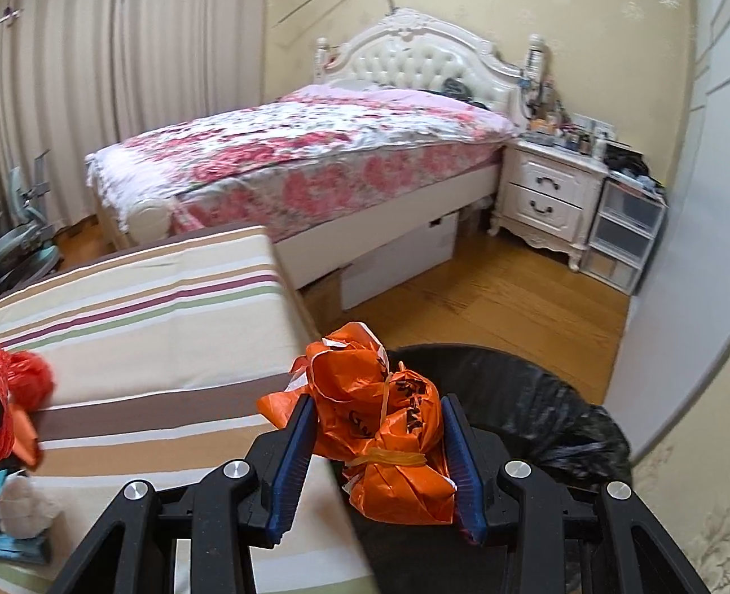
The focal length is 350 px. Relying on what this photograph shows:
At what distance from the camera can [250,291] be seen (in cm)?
30.0

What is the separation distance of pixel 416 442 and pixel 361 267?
1139 millimetres

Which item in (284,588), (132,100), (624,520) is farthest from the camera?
(132,100)

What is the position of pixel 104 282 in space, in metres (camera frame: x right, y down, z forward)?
(-0.307, -0.022, 0.325)

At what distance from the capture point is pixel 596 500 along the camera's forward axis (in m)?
0.06

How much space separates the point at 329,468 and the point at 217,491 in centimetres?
11.8

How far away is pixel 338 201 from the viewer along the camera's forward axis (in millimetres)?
951

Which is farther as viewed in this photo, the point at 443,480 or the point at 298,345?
the point at 298,345

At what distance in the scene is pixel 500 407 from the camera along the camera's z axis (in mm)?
321

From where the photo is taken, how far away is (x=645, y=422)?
43.0 cm

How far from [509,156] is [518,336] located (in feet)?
3.08

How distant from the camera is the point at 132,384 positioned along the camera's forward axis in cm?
21.1

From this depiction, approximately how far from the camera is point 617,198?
50.78 inches

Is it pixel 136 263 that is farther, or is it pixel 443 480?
pixel 136 263

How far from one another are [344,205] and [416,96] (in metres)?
1.20

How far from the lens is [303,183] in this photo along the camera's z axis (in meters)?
0.83

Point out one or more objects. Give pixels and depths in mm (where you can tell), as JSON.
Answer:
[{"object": "wooden floor", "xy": [491, 292], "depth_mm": 1395}, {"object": "white nightstand", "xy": [548, 191], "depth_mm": 1482}, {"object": "grey wardrobe door", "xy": [717, 208]}, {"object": "flowered bed", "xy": [294, 151], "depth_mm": 818}, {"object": "black-lined trash bin", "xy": [548, 400], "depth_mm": 298}, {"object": "knotted orange plastic bag", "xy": [378, 433]}]

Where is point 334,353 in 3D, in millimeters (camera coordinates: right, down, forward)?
(-10, 19, 116)
